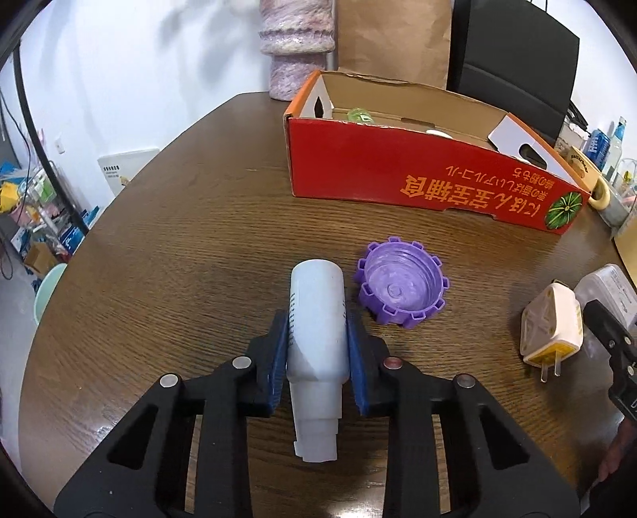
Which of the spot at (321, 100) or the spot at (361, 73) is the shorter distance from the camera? The spot at (321, 100).
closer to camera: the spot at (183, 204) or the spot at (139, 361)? The spot at (139, 361).
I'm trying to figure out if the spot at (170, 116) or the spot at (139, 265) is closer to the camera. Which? The spot at (139, 265).
